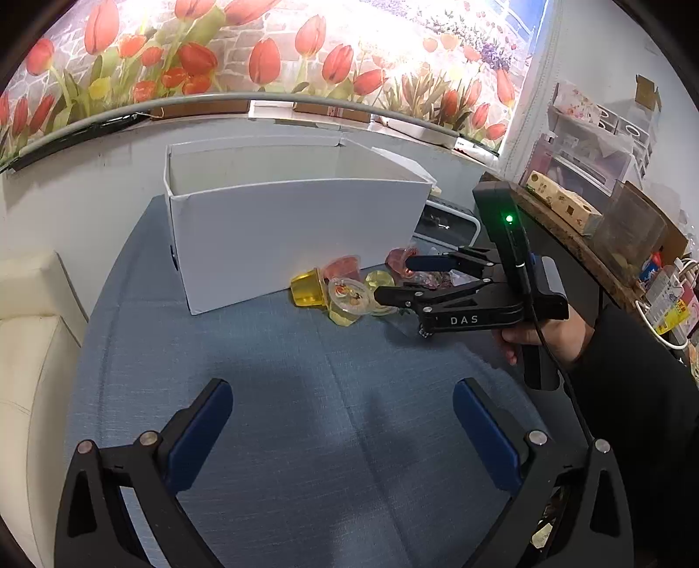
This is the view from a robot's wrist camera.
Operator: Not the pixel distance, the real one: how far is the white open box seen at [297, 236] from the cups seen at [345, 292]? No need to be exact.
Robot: 7 cm
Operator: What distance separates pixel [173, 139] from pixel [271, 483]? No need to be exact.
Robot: 59 cm
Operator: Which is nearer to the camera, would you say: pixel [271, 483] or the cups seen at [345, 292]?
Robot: Pixel [271, 483]
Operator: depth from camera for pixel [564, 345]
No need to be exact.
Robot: 17 cm
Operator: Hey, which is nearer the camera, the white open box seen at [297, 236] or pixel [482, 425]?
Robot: Pixel [482, 425]
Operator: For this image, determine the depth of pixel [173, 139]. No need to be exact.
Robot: 38 cm
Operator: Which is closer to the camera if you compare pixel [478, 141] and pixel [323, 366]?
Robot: Pixel [323, 366]
